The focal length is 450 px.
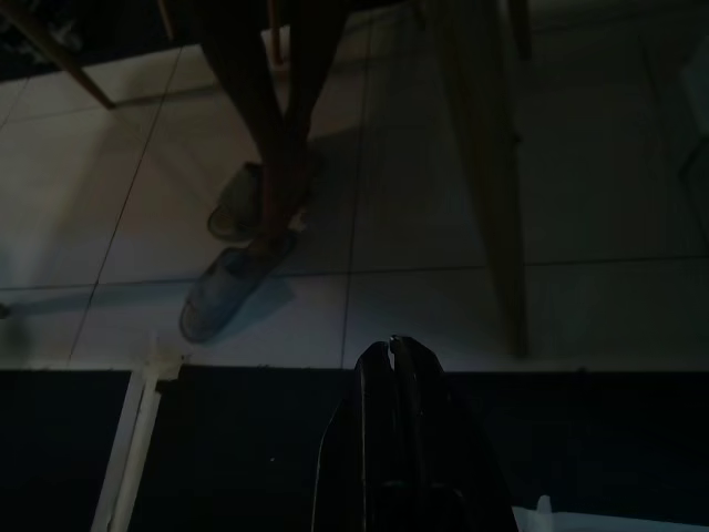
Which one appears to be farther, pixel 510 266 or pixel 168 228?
pixel 168 228

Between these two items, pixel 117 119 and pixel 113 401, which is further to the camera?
pixel 117 119

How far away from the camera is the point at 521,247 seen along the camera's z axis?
0.425 m

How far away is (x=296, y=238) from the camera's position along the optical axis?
2.531 feet

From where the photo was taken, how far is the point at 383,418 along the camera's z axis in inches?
3.02

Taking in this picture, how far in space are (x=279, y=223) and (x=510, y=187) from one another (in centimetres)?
46.1

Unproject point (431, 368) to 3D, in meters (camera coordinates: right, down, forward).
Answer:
(0.015, 0.022, 0.090)

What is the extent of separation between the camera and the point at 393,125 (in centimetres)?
84.3

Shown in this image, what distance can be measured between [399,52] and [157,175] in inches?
21.64

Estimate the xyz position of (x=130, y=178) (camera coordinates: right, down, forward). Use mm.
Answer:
(-459, -168, 906)

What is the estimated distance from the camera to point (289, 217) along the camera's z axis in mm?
765

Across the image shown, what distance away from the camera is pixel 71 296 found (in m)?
0.804

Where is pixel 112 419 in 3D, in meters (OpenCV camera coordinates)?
(-0.354, 0.231, 0.645)

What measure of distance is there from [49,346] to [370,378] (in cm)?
86.4

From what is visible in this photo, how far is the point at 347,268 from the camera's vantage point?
0.725m

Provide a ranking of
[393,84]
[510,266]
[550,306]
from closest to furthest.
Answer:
1. [510,266]
2. [550,306]
3. [393,84]

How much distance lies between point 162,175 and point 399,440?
3.049ft

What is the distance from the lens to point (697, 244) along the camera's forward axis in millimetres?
626

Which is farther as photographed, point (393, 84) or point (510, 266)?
point (393, 84)

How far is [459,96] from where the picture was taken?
0.311 meters

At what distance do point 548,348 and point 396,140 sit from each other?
45.5 cm

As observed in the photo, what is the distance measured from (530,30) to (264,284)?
65.2 cm

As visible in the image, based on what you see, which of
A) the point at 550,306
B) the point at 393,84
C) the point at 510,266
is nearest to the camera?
the point at 510,266
